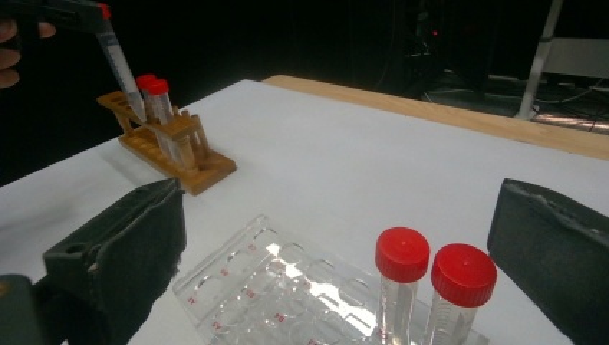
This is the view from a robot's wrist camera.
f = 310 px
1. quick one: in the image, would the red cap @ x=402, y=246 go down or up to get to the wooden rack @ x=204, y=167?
up
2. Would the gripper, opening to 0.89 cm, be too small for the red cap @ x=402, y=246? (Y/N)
Y
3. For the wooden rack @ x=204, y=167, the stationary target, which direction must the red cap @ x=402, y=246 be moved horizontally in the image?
left
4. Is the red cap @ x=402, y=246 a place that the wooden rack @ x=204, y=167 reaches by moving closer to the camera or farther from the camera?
closer
